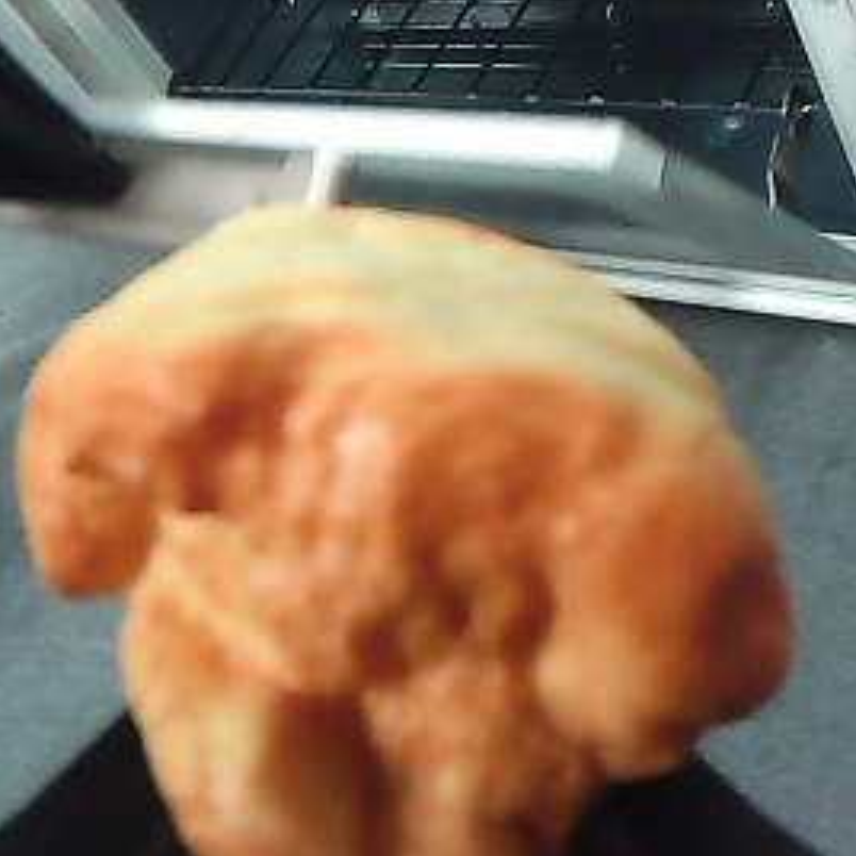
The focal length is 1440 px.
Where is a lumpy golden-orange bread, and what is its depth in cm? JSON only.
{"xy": [400, 560], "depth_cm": 7.9}
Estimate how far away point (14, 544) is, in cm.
56.4
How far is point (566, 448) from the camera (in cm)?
8.2
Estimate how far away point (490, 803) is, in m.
0.081
